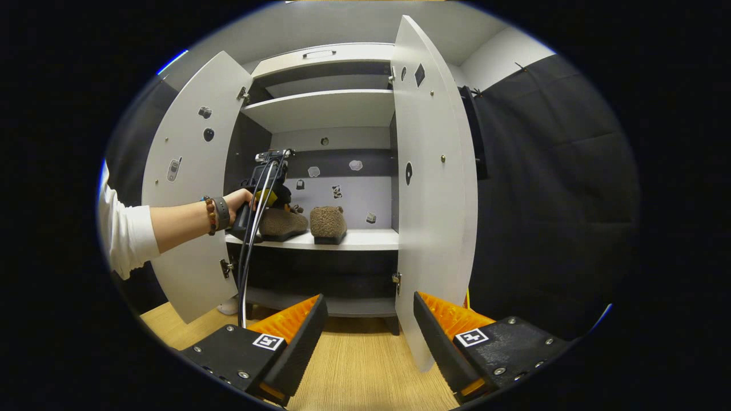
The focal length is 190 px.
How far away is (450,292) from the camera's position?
0.143 metres

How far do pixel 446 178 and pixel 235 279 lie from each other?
0.593m

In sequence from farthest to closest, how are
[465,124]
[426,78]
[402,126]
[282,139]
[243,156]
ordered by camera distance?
[282,139] → [243,156] → [402,126] → [426,78] → [465,124]

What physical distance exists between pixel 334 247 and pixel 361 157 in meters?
0.406

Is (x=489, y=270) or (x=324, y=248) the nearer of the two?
(x=324, y=248)

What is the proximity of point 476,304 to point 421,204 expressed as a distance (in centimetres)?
92.8

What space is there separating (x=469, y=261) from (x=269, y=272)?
2.175 feet

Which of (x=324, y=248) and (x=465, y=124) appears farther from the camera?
(x=324, y=248)

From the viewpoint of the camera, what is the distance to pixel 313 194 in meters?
0.650

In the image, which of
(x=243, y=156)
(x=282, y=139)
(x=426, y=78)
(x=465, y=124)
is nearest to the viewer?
(x=465, y=124)

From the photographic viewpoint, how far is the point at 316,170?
25.38 inches

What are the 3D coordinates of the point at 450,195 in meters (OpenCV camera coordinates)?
(0.078, -0.015, 0.157)

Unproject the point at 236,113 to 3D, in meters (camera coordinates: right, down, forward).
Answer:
(-0.388, -0.325, 0.362)

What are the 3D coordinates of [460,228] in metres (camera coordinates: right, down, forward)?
(0.079, 0.018, 0.137)

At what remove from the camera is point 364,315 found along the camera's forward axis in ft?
1.256

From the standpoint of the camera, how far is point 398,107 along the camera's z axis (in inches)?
13.60

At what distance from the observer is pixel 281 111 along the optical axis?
0.453 m

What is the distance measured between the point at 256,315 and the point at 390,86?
3.125 feet

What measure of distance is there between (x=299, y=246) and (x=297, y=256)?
296 millimetres

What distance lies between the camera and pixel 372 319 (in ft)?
1.584

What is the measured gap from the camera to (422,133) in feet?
0.717

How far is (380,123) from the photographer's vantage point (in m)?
0.593

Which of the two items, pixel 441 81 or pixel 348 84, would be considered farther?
pixel 348 84
